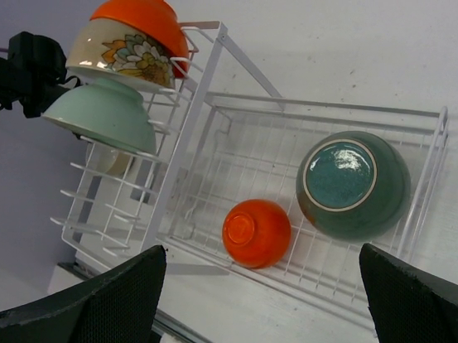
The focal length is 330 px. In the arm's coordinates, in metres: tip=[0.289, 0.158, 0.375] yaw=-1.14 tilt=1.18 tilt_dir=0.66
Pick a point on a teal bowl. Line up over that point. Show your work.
Teal bowl: at (354, 176)
Where the gripper would land: (388, 271)
Offset right in the picture ~ -0.014 m
Offset up in the picture ~ 0.109 m
Picture right, in the arm's axes = (cos(yaw), sin(yaw)) = (cos(-1.14), sin(-1.14)) = (0.418, -0.909)
Picture up, in the arm's axes = (-sin(yaw), cos(yaw)) = (0.909, 0.418)
Move = offset right * picture right + offset up * picture up = -0.014 * (0.418, -0.909) + 0.109 * (0.909, 0.418) = (0.093, 0.058) m
New position = tip + move = (0.289, 0.158) + (0.093, 0.058) = (0.382, 0.216) m
Distance to move = sqrt(0.093**2 + 0.058**2) = 0.110 m
Lined up before moving (within 0.02 m)? 0.110 >= 0.02, so no
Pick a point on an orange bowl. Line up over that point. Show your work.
Orange bowl: at (256, 228)
Where the gripper would land: (388, 271)
Offset right in the picture ~ -0.162 m
Offset up in the picture ~ 0.059 m
Picture right, in the arm's axes = (cos(yaw), sin(yaw)) = (cos(-1.14), sin(-1.14)) = (0.418, -0.909)
Picture up, in the arm's axes = (-sin(yaw), cos(yaw)) = (0.909, 0.418)
Move = offset right * picture right + offset up * picture up = -0.162 * (0.418, -0.909) + 0.059 * (0.909, 0.418) = (-0.014, 0.172) m
New position = tip + move = (0.289, 0.158) + (-0.014, 0.172) = (0.275, 0.330) m
Distance to move = sqrt((-0.014)**2 + 0.172**2) = 0.173 m
Lined up before moving (within 0.02 m)? 0.173 >= 0.02, so no
